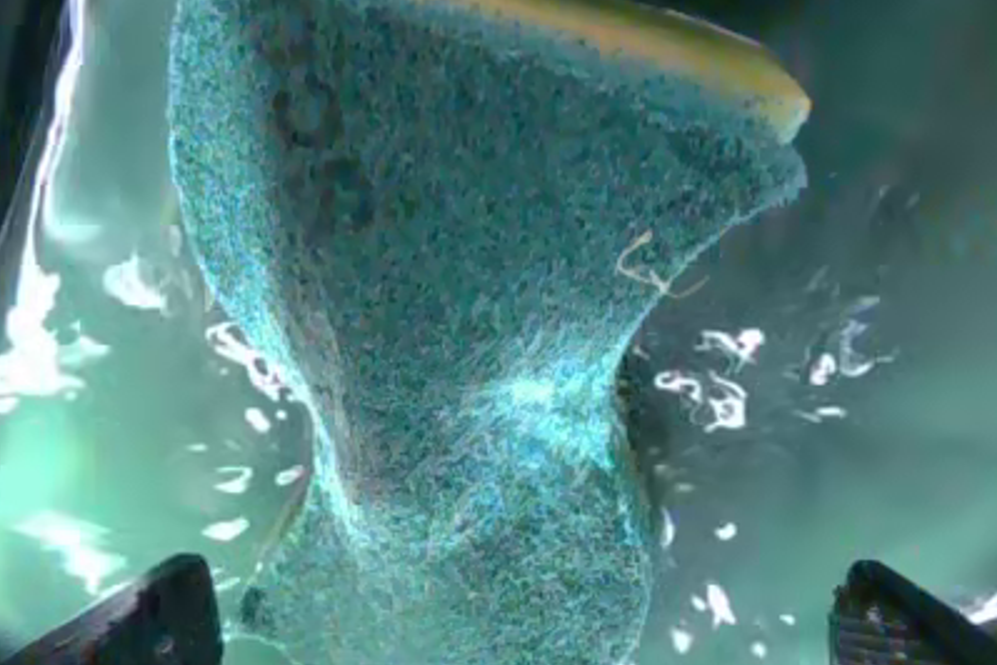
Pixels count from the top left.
Q1. Where along the depth axis is the dark teal sponge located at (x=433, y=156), counting from the camera, in meters? Number only.
A1. 0.083

Q2. Across and up/down, how far is the dark teal sponge from where the TCP is pointing, in meters? Number only. Use signs: + is right and down.
A2. (-0.009, -0.050)

